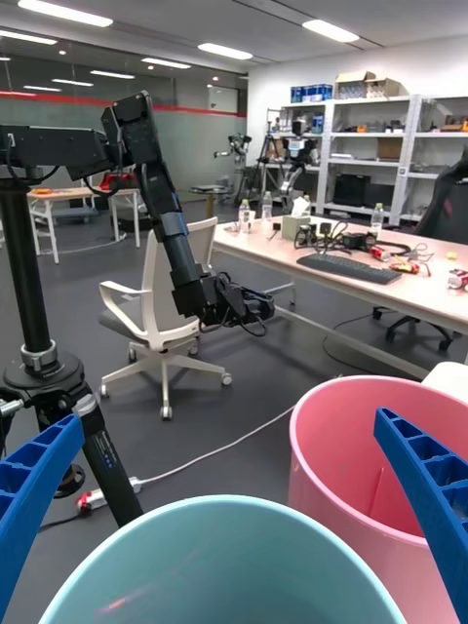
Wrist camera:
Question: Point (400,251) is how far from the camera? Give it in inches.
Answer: around 77.3 inches

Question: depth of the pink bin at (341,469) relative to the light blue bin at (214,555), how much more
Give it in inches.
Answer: around 5.4 inches

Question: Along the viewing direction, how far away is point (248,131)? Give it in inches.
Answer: around 309.5 inches

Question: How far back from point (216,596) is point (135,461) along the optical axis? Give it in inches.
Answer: around 54.3 inches

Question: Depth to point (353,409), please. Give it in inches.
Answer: around 13.6 inches

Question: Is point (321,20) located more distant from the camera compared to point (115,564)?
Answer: yes

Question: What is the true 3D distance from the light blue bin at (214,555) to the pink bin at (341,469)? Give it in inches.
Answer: around 7.1 inches

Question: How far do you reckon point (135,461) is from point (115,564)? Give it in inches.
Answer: around 60.6 inches

